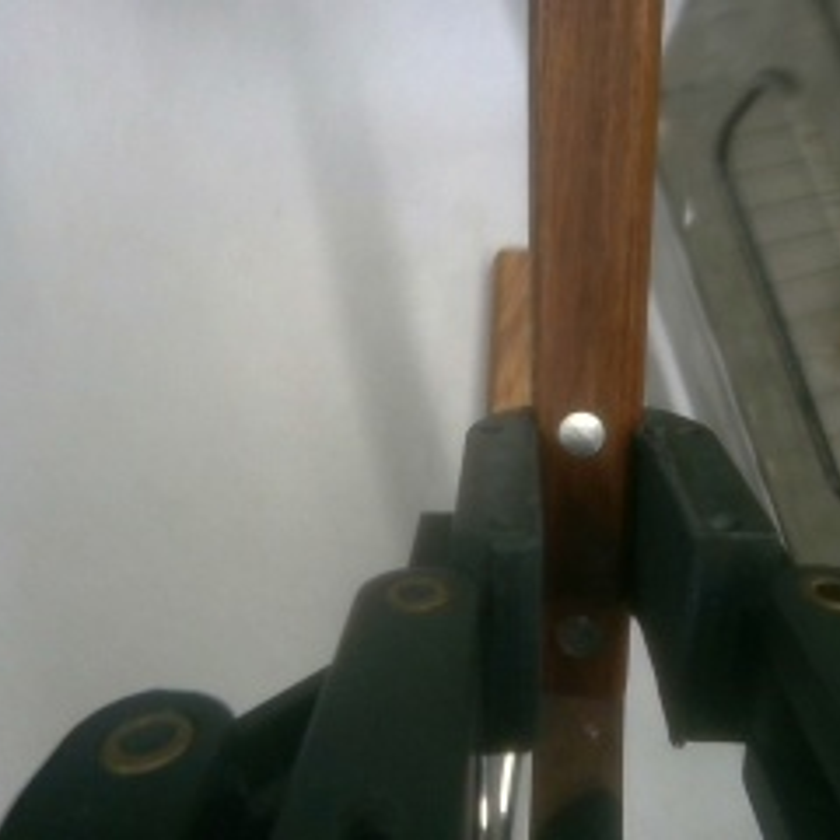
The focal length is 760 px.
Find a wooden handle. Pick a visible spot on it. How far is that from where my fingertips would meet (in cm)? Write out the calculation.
Where the fingertips would meet: pixel (577, 464), depth ~ 11.2 cm
Wooden handle: pixel (593, 36), depth ~ 7.1 cm
Ahead = object depth - fingertip depth = 7.1 - 11.2 = -4.1 cm
Right of the fingertips ~ -0.2 cm
Down from the fingertips ~ -4.3 cm
Straight-line distance = sqrt(ahead**2 + right**2 + down**2) = sqrt((-4.1)**2 + (-0.2)**2 + (-4.3)**2) = 5.9 cm
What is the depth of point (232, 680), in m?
0.161
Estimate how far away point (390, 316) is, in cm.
18.0
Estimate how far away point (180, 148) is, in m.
0.181
